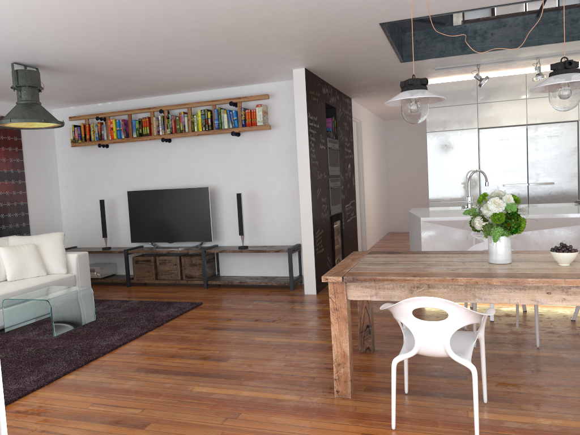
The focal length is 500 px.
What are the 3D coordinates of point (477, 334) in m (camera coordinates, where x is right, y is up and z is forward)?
(0.99, -0.62, 2.67)

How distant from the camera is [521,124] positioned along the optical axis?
6.20m

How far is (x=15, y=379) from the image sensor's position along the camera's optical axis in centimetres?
350

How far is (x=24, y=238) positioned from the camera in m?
5.66

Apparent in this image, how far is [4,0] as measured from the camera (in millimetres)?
3113

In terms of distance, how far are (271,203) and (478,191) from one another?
265 cm

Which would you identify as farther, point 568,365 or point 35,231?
point 35,231

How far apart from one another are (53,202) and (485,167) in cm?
597

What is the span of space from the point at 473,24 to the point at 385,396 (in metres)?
3.98

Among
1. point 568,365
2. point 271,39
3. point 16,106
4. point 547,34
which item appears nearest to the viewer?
point 568,365

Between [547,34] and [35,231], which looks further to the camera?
[35,231]

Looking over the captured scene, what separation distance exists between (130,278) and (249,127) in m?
2.57

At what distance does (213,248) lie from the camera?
6.35m

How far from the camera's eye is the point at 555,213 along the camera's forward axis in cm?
450

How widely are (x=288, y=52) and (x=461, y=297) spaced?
3.02 meters

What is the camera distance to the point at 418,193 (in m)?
11.1

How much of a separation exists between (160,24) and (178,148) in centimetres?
302

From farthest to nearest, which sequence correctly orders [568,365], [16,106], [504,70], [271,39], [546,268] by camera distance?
[504,70], [16,106], [271,39], [568,365], [546,268]

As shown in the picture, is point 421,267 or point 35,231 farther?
point 35,231

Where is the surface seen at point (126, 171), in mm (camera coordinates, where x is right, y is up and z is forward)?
(-2263, 639, 6957)

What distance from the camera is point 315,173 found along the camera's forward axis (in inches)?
226

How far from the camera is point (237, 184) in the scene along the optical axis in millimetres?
6439

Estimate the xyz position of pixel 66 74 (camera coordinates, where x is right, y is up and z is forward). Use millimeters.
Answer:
(-2297, 1470, 5164)
